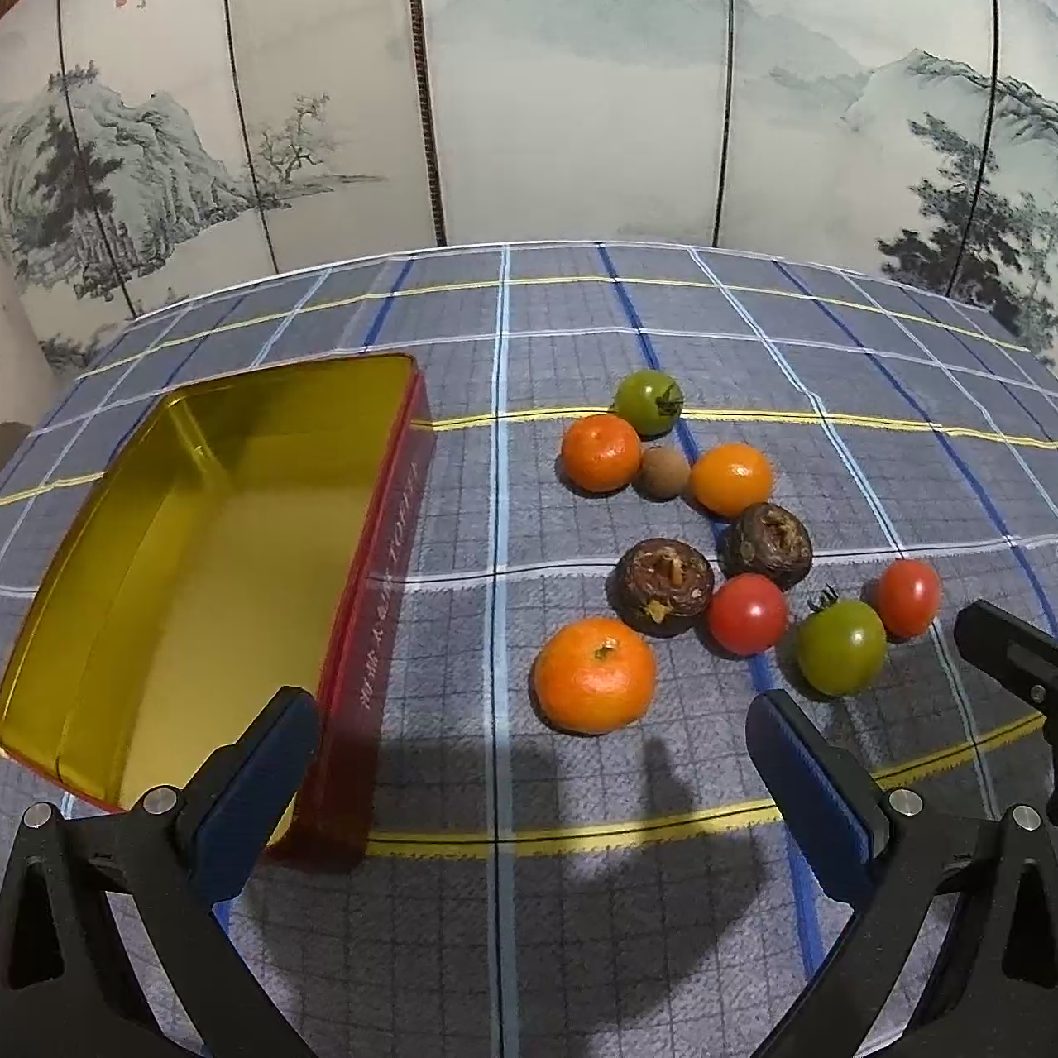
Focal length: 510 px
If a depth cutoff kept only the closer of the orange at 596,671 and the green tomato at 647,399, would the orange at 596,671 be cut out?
no
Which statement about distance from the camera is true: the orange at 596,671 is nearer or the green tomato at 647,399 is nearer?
the orange is nearer
